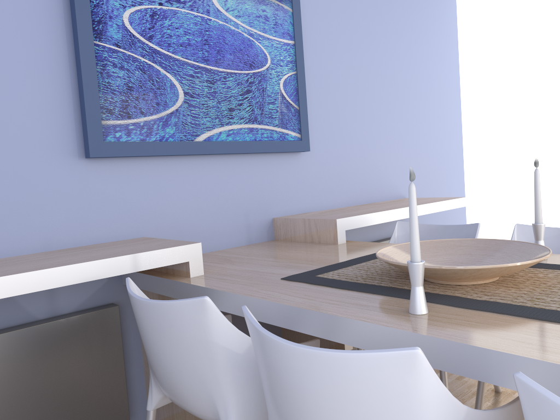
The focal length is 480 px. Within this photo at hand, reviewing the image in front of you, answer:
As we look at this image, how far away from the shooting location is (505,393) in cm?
222

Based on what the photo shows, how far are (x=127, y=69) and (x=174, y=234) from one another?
2.47 feet

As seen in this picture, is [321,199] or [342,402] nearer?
[342,402]

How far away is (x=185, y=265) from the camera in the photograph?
1799 millimetres

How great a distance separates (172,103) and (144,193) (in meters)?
0.42

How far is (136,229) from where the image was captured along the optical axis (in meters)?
2.13

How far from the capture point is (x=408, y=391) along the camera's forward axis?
29.6 inches

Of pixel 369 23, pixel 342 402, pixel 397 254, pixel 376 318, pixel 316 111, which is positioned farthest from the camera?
pixel 369 23

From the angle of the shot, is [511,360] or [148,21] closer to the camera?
[511,360]

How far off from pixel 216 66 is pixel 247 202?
2.27ft

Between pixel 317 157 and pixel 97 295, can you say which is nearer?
pixel 97 295

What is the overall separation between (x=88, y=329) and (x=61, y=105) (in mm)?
891

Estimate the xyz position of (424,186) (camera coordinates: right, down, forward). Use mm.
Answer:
(1101, -177, 3692)

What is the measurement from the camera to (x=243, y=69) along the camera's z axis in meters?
2.44

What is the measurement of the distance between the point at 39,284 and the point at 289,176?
157 centimetres

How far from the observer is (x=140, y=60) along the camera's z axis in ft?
6.77

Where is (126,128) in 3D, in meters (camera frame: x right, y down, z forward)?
(-0.64, -0.34, 2.02)

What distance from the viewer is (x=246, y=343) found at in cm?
123

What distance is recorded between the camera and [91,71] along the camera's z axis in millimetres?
1922

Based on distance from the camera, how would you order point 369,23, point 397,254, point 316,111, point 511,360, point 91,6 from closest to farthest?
point 511,360 < point 397,254 < point 91,6 < point 316,111 < point 369,23

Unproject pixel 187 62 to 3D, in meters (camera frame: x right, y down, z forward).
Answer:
(-0.42, -0.68, 2.22)

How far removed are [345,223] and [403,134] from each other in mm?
1413

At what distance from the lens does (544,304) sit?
1138mm
